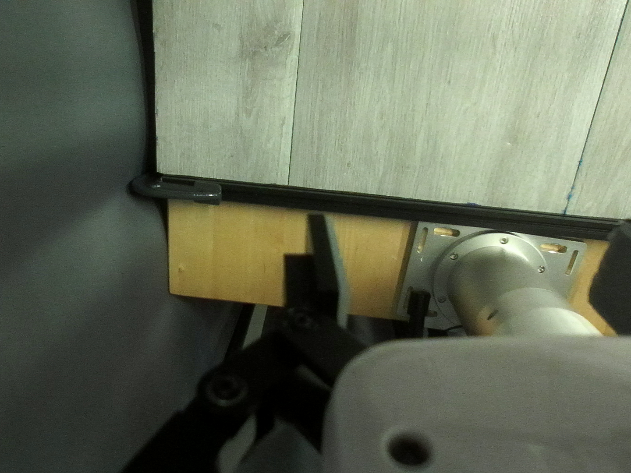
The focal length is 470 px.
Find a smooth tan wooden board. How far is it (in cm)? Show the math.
Location: (450, 84)
Opposite edges: (297, 81), (594, 106)
Size in the image = √((594 - 297)² + (106 - 81)²) = 298 px
Physical size ≈ 30.3 cm
Depth = focal length · physical size / size in the image = 470 · 30.3 / 298 = 47.8 cm
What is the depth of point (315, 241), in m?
0.127
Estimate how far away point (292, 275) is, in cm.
12.8
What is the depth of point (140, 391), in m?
0.521
